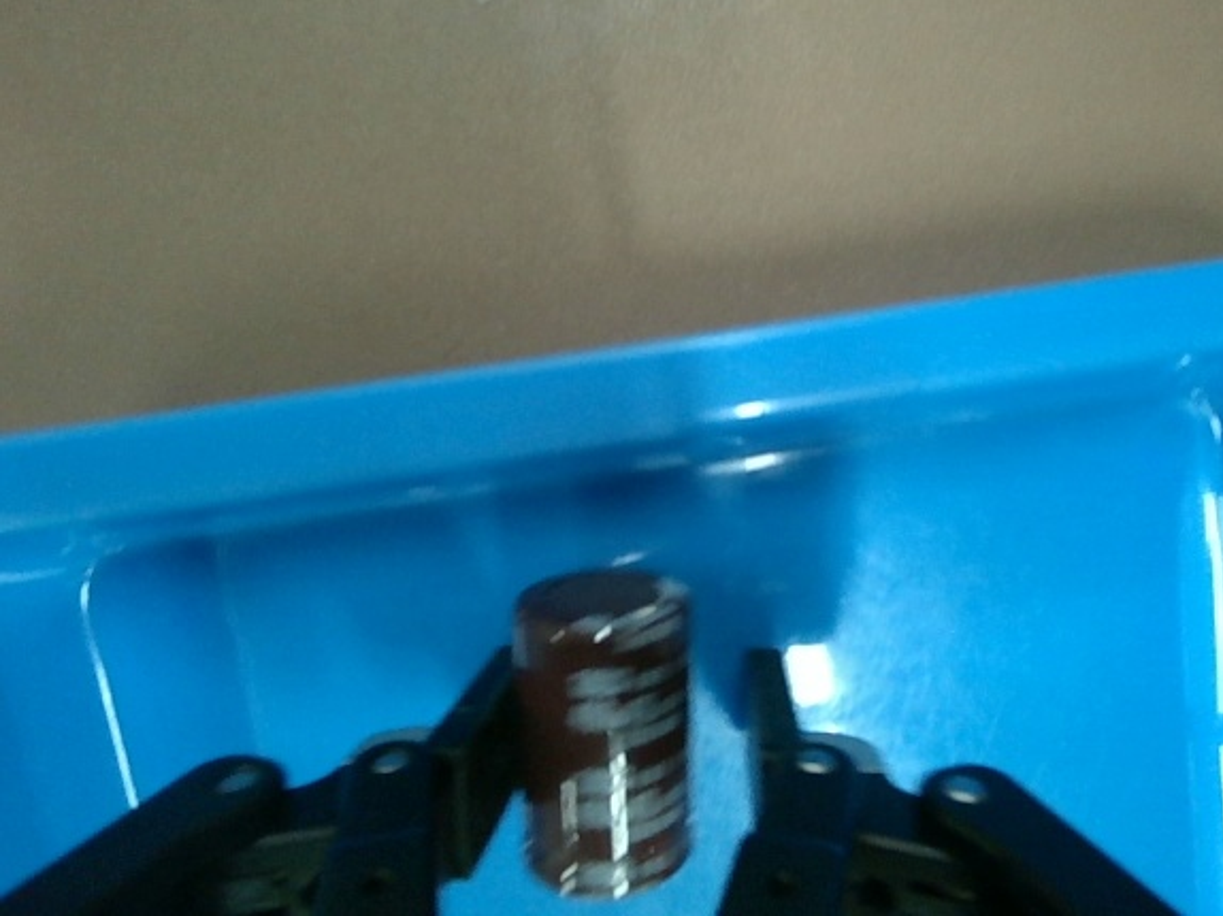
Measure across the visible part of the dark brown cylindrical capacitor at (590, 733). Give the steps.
Real size ≈ 2.5 cm
Endpoints: (525, 736), (687, 731)
Size in the image = √((687 − 525)² + (736 − 731)²) = 162 px
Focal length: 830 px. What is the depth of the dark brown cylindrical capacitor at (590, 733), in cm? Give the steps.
Distance = focal length × real size ÷ size in the image = 830 × 2.5 ÷ 162 = 12.8 cm
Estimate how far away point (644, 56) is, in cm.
14.4
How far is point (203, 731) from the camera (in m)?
0.152
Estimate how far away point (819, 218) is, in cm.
15.0
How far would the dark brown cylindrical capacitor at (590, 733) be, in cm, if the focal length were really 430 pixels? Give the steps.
Distance = focal length × real size ÷ size in the image = 430 × 2.5 ÷ 162 = 6.6 cm
